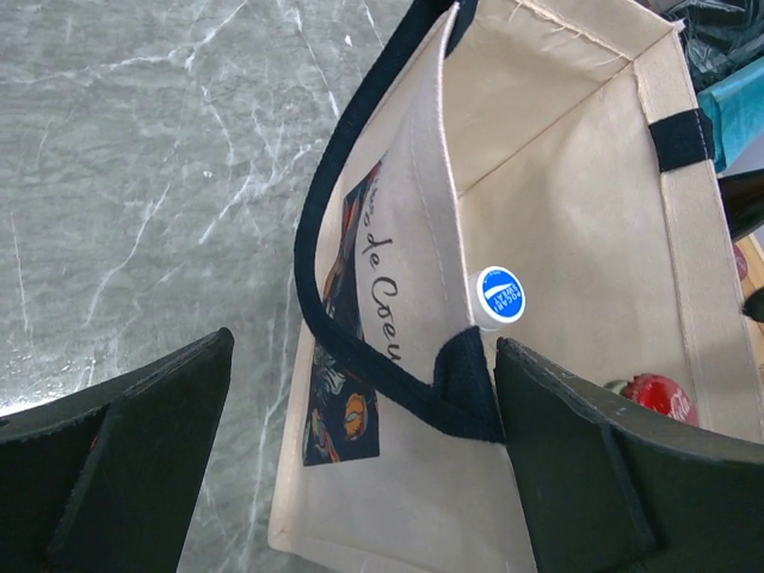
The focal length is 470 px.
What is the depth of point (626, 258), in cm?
28.8
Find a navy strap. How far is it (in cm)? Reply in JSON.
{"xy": [683, 136], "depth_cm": 28.0}
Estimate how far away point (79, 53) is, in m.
0.39
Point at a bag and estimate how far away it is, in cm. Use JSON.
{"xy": [529, 137], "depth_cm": 39.1}
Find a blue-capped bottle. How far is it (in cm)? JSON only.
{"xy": [497, 295], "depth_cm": 22.5}
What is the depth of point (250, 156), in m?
0.43
